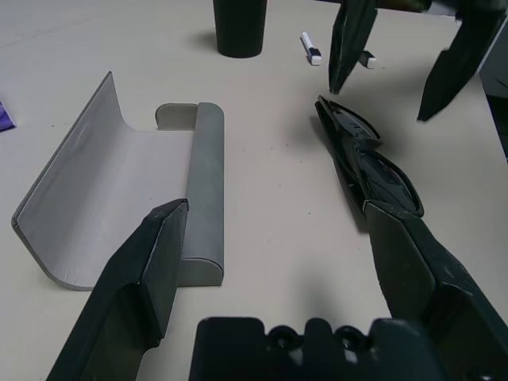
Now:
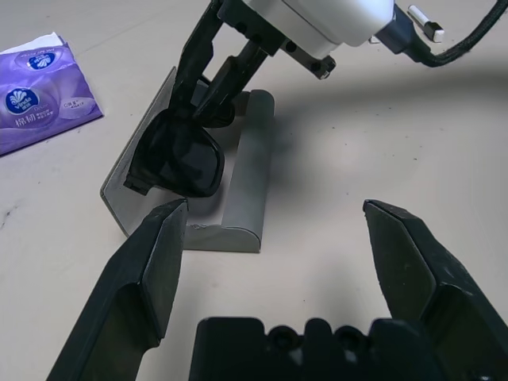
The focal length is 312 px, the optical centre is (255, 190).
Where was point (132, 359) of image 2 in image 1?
on the gripper
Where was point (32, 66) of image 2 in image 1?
out of view
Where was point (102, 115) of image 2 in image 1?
[13, 126]
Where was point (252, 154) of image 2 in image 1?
[207, 172]
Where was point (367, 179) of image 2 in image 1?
[327, 198]
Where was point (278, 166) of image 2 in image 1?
[232, 185]
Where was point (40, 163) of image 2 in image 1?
out of view
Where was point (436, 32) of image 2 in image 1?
[370, 60]
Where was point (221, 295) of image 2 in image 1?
[180, 343]
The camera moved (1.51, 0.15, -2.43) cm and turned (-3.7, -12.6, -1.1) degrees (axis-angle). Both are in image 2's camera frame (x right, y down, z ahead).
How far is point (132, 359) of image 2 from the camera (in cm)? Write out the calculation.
Match in image 1: it moves with the camera, so can't triangulate
Depth ≈ 7.9 cm
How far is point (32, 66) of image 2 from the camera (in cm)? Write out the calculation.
Match in image 1: out of view, so can't triangulate
Depth ≈ 27.7 cm
